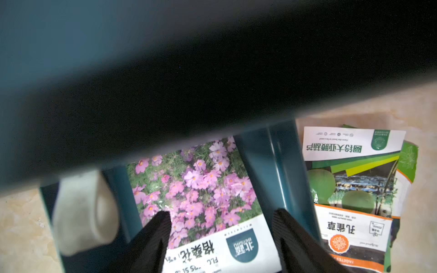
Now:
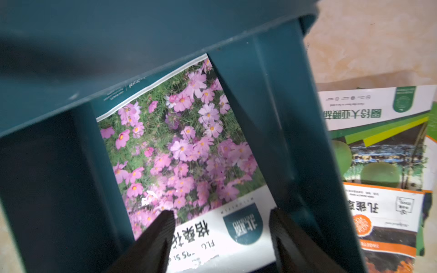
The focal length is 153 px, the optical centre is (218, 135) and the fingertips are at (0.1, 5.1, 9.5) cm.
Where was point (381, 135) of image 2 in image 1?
[361, 167]
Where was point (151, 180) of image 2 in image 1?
[166, 202]
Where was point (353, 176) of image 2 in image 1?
[335, 201]
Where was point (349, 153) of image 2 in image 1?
[333, 181]
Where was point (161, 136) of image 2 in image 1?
[176, 166]
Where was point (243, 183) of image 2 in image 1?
[244, 211]
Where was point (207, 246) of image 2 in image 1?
[211, 262]
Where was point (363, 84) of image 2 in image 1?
[348, 121]
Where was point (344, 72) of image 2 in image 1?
[334, 109]
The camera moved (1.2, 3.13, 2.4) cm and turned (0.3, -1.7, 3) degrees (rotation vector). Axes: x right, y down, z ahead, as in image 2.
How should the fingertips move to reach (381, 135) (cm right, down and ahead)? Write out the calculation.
In image 1: (361, 167)
Lens distortion: small, but non-square pixels can throw off triangulation
Depth ≈ 17.4 cm
Right of the camera = (x - centre x) · depth / focal length = (381 - 218) · 17.4 / 153 = 18.5 cm
Down from the camera = (y - centre y) · depth / focal length = (135 - 135) · 17.4 / 153 = 0.0 cm
From the fingertips = (right, down, depth) - fingertips = (18.5, 0.0, 17.4) - (0.1, 5.1, 9.5) = (18.4, -5.1, 7.9) cm
Between the fingers? no
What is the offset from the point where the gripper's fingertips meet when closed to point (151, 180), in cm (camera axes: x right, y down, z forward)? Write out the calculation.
In image 1: (166, 202)
Lens distortion: small, but non-square pixels can throw off triangulation
Depth ≈ 12.6 cm
Right of the camera ≈ -5.6 cm
Down from the camera ≈ 3.5 cm
From the fingertips = (right, down, depth) - fingertips = (-5.6, 3.5, 12.6) - (0.1, 5.1, 9.5) = (-5.7, -1.6, 3.1) cm
Between the fingers? no
